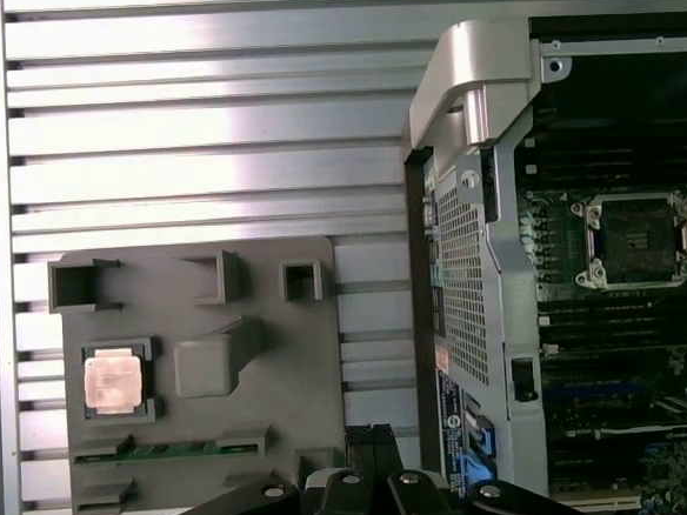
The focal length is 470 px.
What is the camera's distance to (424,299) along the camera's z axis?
36.3 centimetres

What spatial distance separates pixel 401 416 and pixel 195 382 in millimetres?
201

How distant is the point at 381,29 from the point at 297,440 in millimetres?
343

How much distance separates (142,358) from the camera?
357mm

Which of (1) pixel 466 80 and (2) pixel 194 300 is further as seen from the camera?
(2) pixel 194 300

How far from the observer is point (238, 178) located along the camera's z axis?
0.383 meters

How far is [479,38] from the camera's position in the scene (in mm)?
217

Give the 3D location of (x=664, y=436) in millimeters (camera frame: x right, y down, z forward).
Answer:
(205, 115, 294)

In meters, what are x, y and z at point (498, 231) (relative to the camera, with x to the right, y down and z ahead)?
(0.075, -0.013, 0.228)

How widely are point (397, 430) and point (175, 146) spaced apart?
29.5 centimetres

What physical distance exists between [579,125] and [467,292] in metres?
0.192

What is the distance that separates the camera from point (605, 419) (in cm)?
29.9

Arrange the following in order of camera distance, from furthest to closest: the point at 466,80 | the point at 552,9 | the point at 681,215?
1. the point at 552,9
2. the point at 681,215
3. the point at 466,80

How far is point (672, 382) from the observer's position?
363 mm

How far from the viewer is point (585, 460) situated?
0.357 m

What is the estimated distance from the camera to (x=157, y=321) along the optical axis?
37.0 cm

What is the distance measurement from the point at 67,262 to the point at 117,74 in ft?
0.534

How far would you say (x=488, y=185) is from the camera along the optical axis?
0.231m

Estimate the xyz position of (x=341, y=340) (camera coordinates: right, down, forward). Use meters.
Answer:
(-0.001, 0.068, 0.381)

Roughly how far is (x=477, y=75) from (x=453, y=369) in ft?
0.601

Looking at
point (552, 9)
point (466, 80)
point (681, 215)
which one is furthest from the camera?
point (552, 9)

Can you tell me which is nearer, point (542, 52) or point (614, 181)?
point (542, 52)
